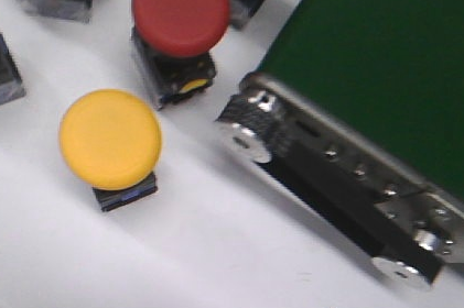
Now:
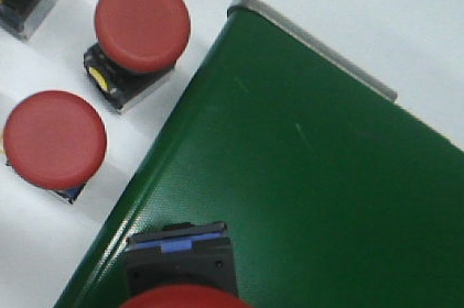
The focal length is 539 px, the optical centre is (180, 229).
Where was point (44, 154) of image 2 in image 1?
out of view
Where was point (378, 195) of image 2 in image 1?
out of view
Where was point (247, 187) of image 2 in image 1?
out of view
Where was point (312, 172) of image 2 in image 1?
out of view
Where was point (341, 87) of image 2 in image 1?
out of view
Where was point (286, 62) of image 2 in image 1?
out of view
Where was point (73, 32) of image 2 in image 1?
out of view
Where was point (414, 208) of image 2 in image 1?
out of view
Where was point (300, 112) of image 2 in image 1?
out of view
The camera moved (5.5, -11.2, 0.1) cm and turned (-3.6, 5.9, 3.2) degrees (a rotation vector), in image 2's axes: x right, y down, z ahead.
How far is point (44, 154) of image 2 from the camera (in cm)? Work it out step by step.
Match in image 1: out of view, so can't triangulate
Estimated depth ≈ 20.2 cm
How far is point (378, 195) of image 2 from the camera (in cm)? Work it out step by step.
Match in image 1: out of view, so can't triangulate
Estimated depth ≈ 23.2 cm
